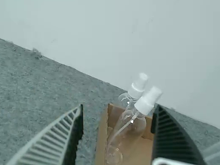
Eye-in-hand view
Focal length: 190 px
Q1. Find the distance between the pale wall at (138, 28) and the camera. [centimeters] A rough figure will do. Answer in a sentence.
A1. The pale wall at (138, 28) has a depth from the camera of 54 cm.

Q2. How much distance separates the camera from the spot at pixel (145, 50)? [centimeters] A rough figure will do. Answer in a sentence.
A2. The spot at pixel (145, 50) lies at roughly 57 cm from the camera.

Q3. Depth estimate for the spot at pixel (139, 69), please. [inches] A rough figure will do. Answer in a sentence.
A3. From where the picture was taken, the spot at pixel (139, 69) is about 23 in away.

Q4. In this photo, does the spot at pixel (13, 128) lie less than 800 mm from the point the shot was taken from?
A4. yes

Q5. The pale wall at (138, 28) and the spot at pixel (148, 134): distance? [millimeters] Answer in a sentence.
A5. A string stretched from the pale wall at (138, 28) to the spot at pixel (148, 134) would measure 295 mm.

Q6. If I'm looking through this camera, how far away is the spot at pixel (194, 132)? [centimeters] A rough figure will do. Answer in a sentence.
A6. The spot at pixel (194, 132) appears at a camera distance of 56 cm.

